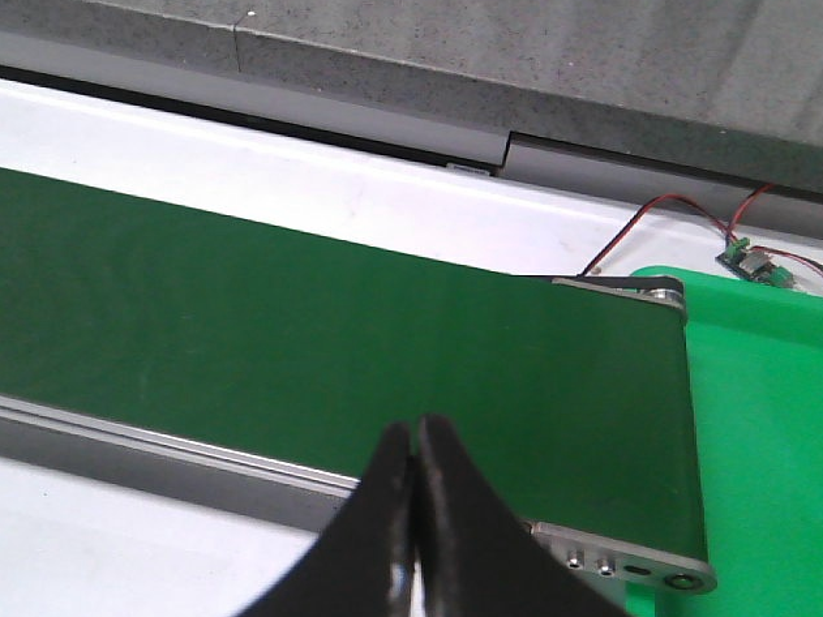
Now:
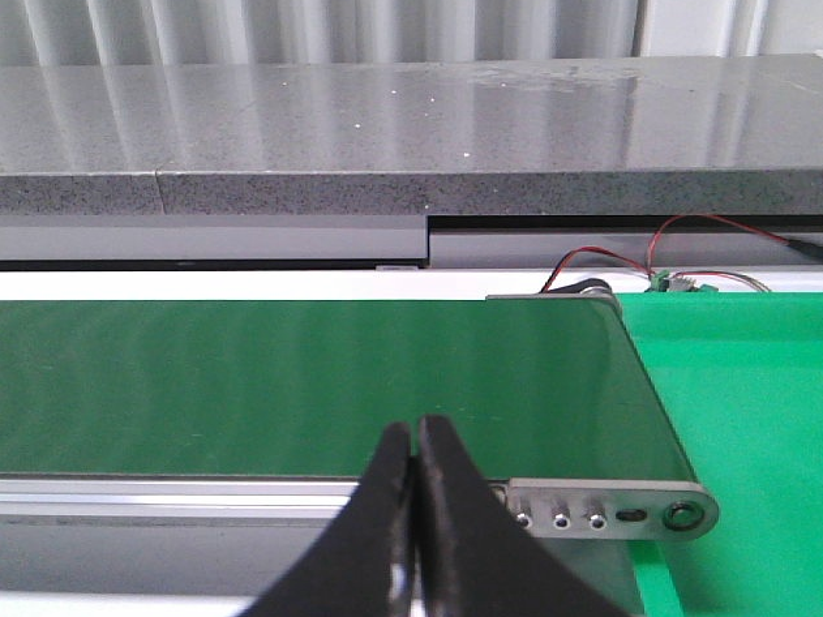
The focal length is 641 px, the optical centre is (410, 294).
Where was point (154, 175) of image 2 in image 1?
[232, 31]
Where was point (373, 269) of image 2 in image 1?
[443, 167]
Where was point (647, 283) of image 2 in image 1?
[723, 246]
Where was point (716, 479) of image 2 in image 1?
[723, 500]
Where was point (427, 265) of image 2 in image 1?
[499, 172]
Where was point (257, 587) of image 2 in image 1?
[300, 523]
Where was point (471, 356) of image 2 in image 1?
[526, 358]
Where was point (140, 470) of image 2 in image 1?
[212, 433]
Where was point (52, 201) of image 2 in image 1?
[124, 36]
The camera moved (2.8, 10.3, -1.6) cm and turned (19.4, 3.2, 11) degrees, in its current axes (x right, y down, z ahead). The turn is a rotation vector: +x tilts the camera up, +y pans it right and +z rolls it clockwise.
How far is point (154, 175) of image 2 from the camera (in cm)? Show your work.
In image 1: (232, 31)
Lens distortion: small
Without the rotation = (232, 31) rotated by (-19.4, -3.2, -11) degrees = (181, 297)
Parallax in y = 297 - 175 = 122 px
Pixels from centre = 297 - 294 = 3 px
Depth = (focal length × move down - pixels from centre × move ahead) / parallax = (641 × 10.3 - 3 × (-1.6)) / 122 = (6602.3 - (-4.8)) / 122 = 6607.1 / 122 = 54.2 cm
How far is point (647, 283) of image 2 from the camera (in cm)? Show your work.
In image 1: (723, 246)
Lens distortion: small
Without the rotation = (723, 246) rotated by (-19.4, -3.2, -11) degrees = (691, 408)
Parallax in y = 408 - 283 = 125 px
Pixels from centre = 408 - 294 = 114 px
Depth = (focal length × move down - pixels from centre × move ahead) / parallax = (641 × 10.3 - 114 × (-1.6)) / 125 = (6602.3 - (-182.4)) / 125 = 6784.7 / 125 = 54.3 cm
